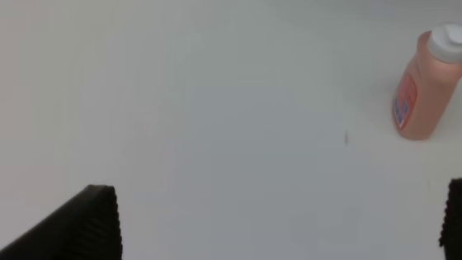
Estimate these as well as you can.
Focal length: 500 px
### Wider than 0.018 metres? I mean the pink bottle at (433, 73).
yes

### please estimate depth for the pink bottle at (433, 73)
0.342 metres

